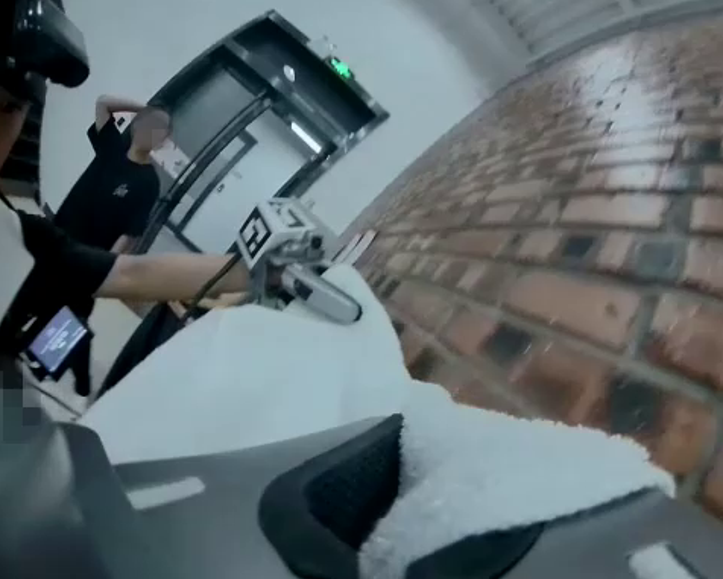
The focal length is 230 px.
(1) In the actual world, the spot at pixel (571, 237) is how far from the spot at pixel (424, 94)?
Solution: 3.247 meters
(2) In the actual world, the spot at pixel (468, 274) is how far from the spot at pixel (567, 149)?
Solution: 0.296 meters
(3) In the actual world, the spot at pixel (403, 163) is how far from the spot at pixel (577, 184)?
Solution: 2.525 meters
